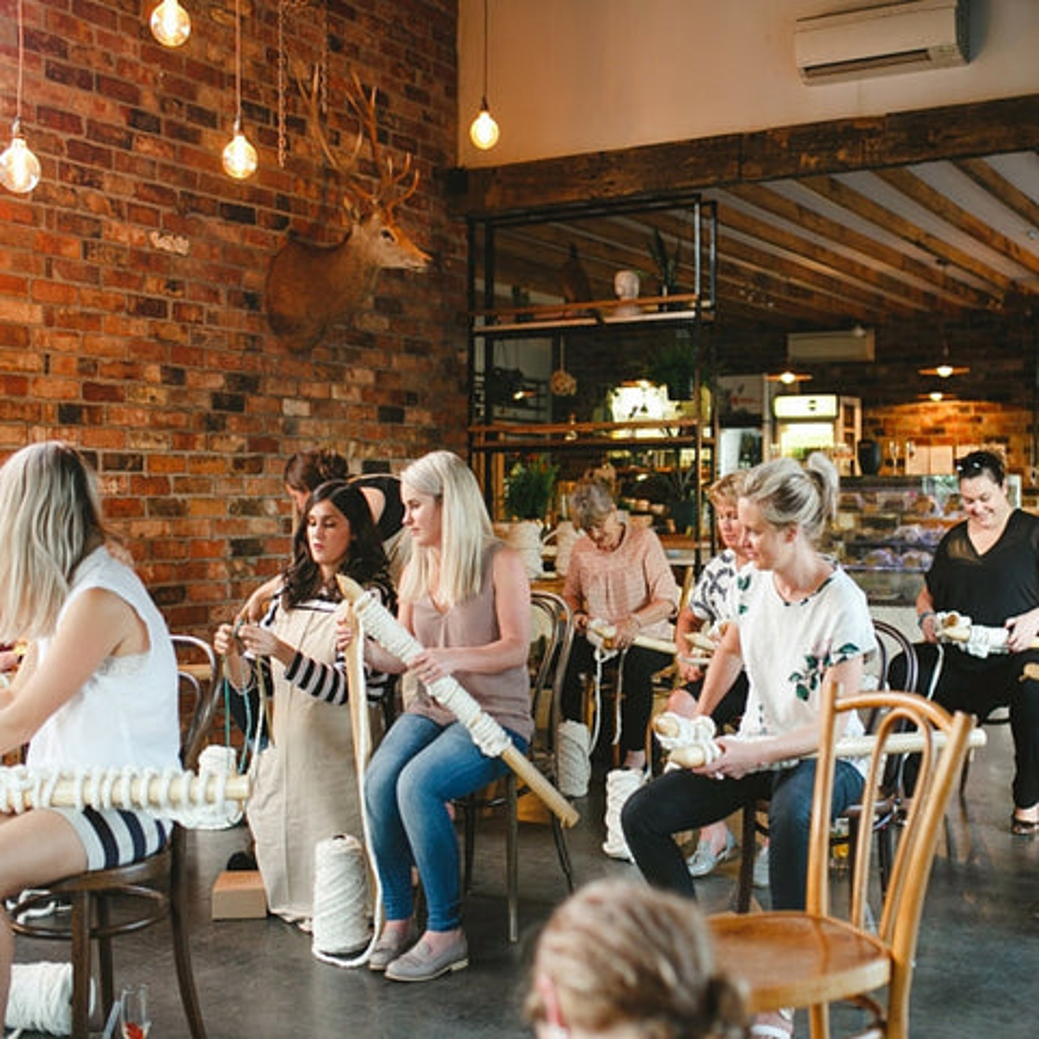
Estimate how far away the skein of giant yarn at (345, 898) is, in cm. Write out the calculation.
Edge pixels: (342, 834), (342, 962)
True span ≈ 34.6 cm
Span in the image = 962 − 834 = 128 px
Focal length ≈ 1340 px
Distance from the camera = focal length × true span / span in the image = 1340 × 34.6 / 128 = 362.2 cm
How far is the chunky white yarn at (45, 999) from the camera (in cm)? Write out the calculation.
Edge pixels: (8, 998), (95, 998)
True span ≈ 20.3 cm
Span in the image = 95 − 8 = 87 px
Distance from the camera = focal length × true span / span in the image = 1340 × 20.3 / 87 = 312.7 cm
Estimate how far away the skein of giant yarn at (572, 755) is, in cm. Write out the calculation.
Edge pixels: (574, 721), (572, 799)
True span ≈ 31.7 cm
Span in the image = √((574 − 572)² + (799 − 721)²) = 78 px
Distance from the camera = focal length × true span / span in the image = 1340 × 31.7 / 78 = 544.6 cm
